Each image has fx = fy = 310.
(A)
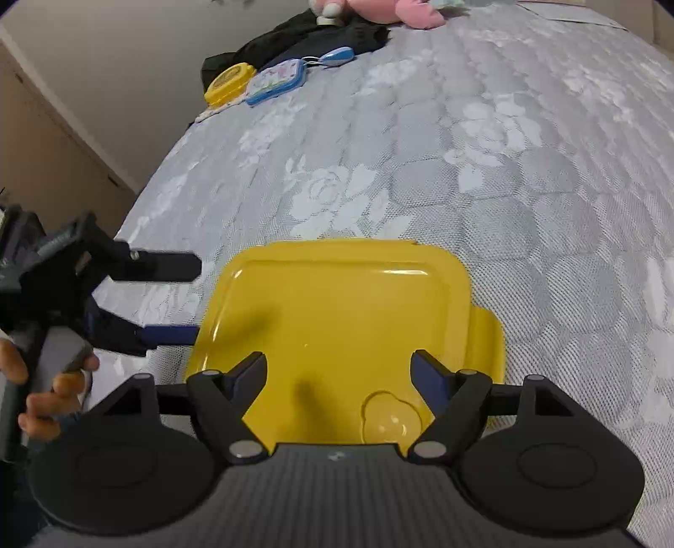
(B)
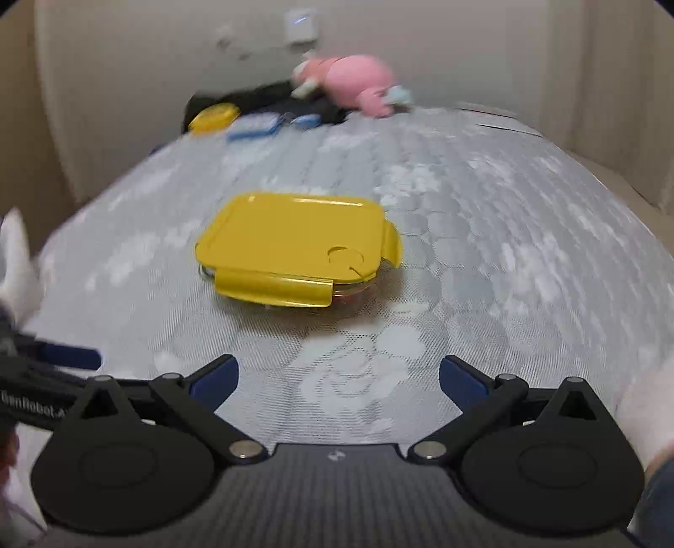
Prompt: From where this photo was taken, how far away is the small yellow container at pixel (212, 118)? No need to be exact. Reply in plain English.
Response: Its depth is about 34 inches.

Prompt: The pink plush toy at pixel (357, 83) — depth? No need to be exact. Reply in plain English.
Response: I'd say 37 inches.

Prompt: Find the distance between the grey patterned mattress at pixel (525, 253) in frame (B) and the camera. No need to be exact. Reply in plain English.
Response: I'd say 16 inches.

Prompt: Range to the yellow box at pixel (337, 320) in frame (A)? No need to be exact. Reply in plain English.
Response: It's about 7 inches away.

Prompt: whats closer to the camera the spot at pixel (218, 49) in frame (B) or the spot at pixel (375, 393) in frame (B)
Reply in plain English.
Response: Should be the spot at pixel (375, 393) in frame (B).

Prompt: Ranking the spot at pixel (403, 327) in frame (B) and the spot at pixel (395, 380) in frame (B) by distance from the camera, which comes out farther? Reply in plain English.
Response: the spot at pixel (403, 327) in frame (B)

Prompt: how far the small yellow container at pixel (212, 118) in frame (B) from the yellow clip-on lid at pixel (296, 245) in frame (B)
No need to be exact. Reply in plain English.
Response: That's roughly 32 inches.

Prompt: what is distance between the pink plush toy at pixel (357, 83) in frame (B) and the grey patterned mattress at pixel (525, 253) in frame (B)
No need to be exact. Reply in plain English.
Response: Roughly 35 inches.

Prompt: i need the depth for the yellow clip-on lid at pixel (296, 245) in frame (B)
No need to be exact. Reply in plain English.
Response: The camera is 12 inches from the yellow clip-on lid at pixel (296, 245) in frame (B).

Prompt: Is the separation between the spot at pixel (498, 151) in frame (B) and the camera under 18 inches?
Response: No

